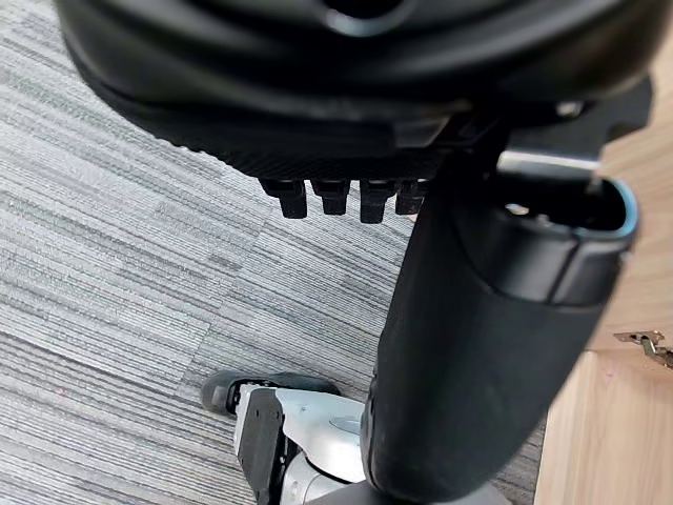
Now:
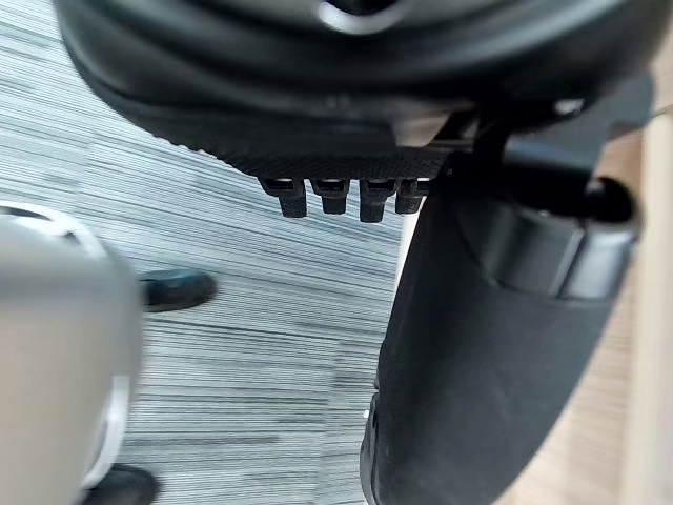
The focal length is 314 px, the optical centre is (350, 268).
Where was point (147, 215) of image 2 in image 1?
[300, 312]
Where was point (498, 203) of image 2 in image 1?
on the gripper
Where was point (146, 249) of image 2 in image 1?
[291, 349]
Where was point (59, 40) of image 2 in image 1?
hidden
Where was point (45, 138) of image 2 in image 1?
[230, 226]
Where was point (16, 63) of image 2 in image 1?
hidden
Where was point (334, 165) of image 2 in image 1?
on the gripper
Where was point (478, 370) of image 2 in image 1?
on the gripper
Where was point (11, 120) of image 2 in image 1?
[204, 205]
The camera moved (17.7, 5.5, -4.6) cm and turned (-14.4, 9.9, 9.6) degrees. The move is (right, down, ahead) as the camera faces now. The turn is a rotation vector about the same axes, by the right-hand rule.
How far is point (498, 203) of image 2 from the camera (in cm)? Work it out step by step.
Same point in image 1: it moves with the camera, so can't triangulate
Depth ≈ 4.6 cm
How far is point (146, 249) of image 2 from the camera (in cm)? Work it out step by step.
Same point in image 1: (291, 349)
Lens distortion: small
With the camera's turn undone = (291, 349) rotated by (14.4, -9.9, -9.6) degrees = (244, 284)
Disparity in x = 244 - 146 = 98 px
Pixels from centre = 244 - 350 = -106 px
Depth = (focal length * move right - pixels from centre * move ahead) / disparity = (314 * 17.7 - (-106) * (-4.6)) / 98 = (5557.8 - 487.6) / 98 = 5070.2 / 98 = 51.7 cm
